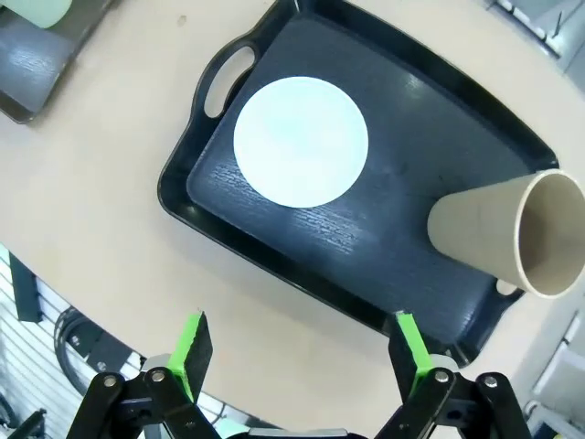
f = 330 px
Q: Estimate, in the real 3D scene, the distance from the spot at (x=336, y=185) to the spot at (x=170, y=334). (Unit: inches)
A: 9.0 inches
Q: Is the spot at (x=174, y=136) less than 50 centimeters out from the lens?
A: yes
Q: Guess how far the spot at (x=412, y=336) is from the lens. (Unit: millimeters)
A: 115 millimeters
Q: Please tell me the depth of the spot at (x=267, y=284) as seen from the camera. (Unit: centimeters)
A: 33.0 centimeters
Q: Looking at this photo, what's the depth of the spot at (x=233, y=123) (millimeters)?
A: 321 millimeters
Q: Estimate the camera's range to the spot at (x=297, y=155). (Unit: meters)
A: 0.282 meters
